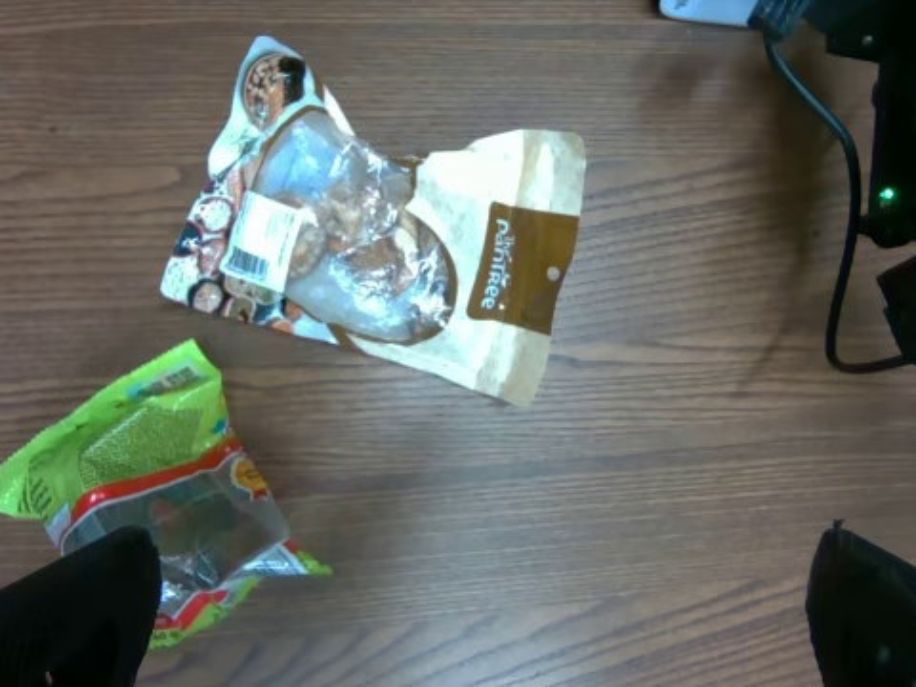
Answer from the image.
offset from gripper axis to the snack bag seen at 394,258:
Left 4.7 cm and down 4.0 cm.
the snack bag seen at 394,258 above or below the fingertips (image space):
Above.
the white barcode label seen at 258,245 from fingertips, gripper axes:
Left 12.0 cm, down 2.8 cm and forward 26.0 cm.
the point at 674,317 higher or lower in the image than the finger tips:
Higher.
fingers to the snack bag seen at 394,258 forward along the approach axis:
27.1 cm.
